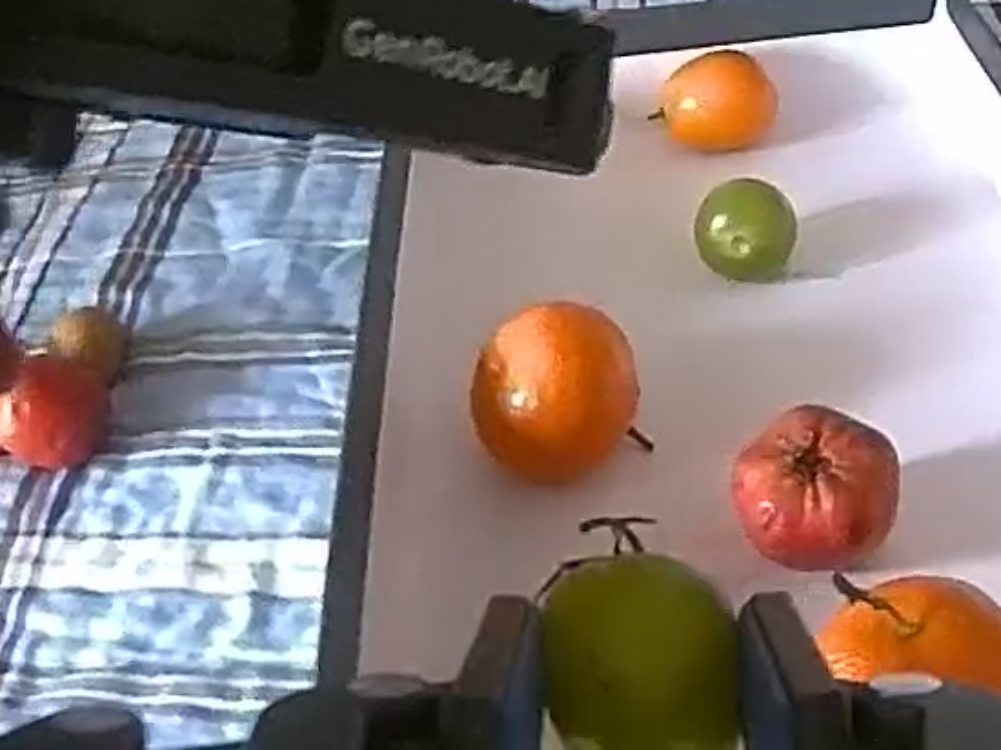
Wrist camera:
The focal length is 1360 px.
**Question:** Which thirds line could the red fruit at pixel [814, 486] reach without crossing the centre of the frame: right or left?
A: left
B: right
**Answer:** B

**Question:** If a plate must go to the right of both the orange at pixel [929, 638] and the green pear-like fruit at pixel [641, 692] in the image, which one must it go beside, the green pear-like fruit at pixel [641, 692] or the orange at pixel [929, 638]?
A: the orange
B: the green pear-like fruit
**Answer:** A

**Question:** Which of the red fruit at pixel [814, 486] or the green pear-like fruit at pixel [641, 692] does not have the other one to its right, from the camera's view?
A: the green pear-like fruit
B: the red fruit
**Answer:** B

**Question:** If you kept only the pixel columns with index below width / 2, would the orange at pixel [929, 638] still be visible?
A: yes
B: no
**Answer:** B

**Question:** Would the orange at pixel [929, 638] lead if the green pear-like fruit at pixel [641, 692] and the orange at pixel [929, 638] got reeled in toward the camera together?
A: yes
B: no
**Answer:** B

